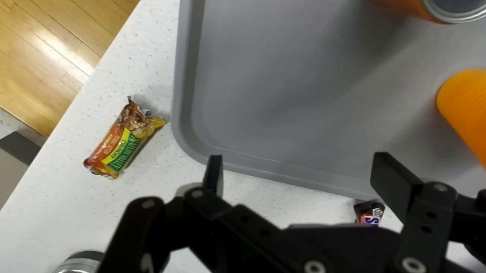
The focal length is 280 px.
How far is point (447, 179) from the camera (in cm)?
34.1
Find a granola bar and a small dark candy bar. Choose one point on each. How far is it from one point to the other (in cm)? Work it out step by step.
Granola bar: at (120, 141), depth ≈ 32.2 cm
Small dark candy bar: at (368, 213), depth ≈ 33.7 cm
Gap in the image plane ≈ 30.8 cm
Depth gap = 33.7 − 32.2 = 1.5 cm
Total distance = √(gap in the image plane² + depth gap²) = √(30.8² + 1.5²) = 30.8 cm
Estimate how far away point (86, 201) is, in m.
0.41
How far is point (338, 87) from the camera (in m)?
0.29
